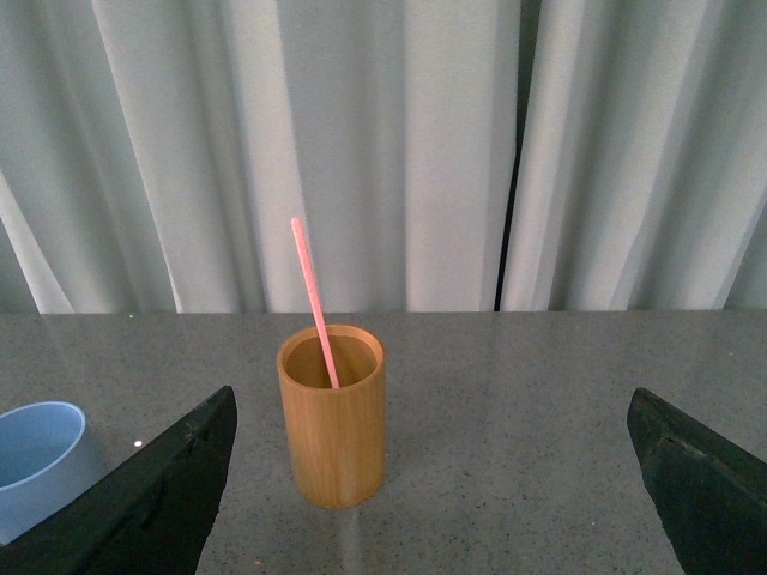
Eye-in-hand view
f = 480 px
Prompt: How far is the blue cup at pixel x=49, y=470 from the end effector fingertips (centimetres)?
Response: 29.9 centimetres

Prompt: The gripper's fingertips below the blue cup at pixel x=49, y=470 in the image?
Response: no

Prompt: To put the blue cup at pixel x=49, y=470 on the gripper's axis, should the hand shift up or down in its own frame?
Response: down

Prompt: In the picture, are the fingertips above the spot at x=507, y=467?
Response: yes

